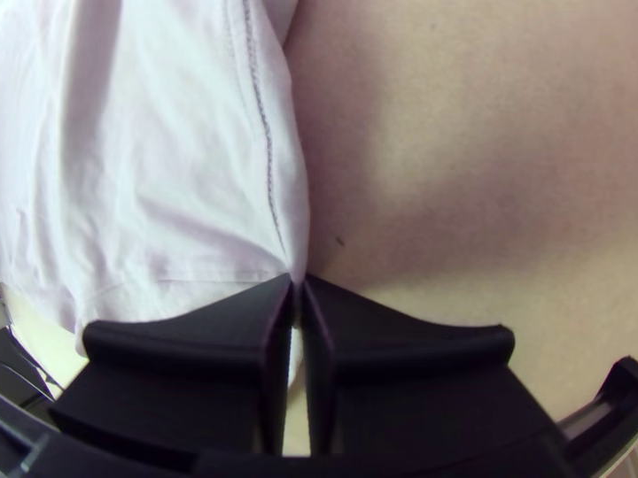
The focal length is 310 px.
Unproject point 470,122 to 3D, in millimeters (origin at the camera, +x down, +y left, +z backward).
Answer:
(-36, -50, -85)

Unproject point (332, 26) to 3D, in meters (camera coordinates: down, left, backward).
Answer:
(-0.072, -0.006, -0.086)

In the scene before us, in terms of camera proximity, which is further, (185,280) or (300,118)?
(185,280)

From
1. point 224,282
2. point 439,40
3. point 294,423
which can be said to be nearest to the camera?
point 439,40

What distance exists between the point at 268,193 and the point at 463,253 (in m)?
0.071

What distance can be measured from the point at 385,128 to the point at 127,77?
0.120m

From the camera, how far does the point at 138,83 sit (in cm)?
10.6

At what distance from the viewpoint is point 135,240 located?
0.130 m

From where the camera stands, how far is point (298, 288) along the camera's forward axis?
0.100 m

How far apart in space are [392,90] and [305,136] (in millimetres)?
34

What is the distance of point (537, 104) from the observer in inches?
2.99

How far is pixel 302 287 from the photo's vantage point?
3.81 inches

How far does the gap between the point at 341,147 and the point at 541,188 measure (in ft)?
0.242

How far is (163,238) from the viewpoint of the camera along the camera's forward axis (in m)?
0.124

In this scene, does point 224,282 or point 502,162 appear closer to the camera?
point 502,162

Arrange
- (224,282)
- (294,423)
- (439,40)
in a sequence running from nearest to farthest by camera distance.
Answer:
1. (439,40)
2. (224,282)
3. (294,423)

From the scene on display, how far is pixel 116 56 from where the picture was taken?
0.105m

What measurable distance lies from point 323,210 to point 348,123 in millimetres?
32

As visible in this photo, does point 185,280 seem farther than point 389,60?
Yes

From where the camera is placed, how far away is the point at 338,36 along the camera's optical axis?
0.087 m

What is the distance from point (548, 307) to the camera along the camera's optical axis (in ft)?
0.313

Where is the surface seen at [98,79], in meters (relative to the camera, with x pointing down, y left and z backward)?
(-0.080, 0.114, -0.111)

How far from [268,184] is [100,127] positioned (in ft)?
0.346
